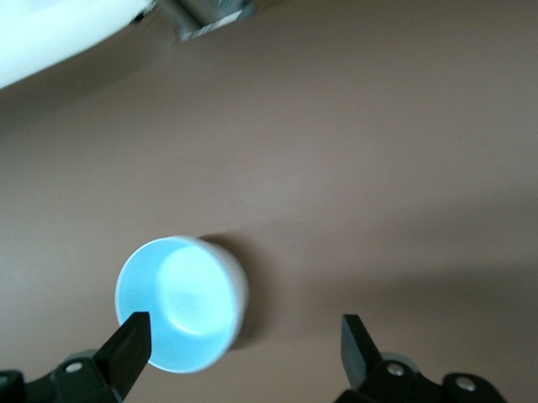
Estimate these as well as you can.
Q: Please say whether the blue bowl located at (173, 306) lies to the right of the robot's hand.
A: no
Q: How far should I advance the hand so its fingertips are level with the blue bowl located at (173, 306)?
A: around 17.1 centimetres
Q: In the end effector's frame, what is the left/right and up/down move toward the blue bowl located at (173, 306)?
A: left by 9.0 centimetres, down by 7.0 centimetres
